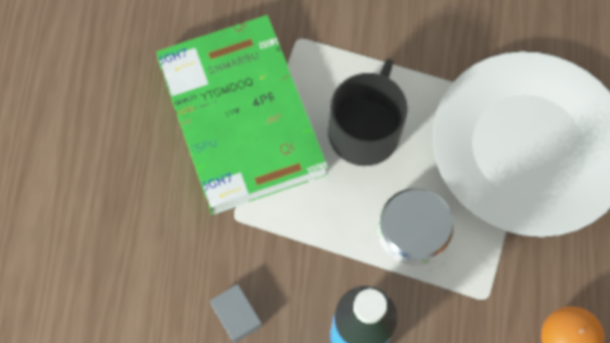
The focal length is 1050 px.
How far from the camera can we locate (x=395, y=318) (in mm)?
1073

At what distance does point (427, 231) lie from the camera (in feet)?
3.953

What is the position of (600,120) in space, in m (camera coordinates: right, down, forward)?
(0.351, -0.062, 1.277)

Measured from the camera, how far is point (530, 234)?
1.222 metres

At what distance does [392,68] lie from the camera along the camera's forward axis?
1307mm

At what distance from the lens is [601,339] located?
115.6 centimetres

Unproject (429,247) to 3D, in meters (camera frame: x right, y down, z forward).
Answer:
(0.139, 0.085, 1.199)

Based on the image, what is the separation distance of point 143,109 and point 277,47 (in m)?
0.183

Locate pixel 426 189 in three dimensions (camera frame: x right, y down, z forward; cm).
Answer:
(13.9, 2.1, 122.5)

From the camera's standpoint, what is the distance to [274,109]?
125.4cm

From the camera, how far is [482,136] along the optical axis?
1276 mm

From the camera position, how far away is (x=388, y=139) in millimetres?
1192

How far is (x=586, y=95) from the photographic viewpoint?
128.5 centimetres
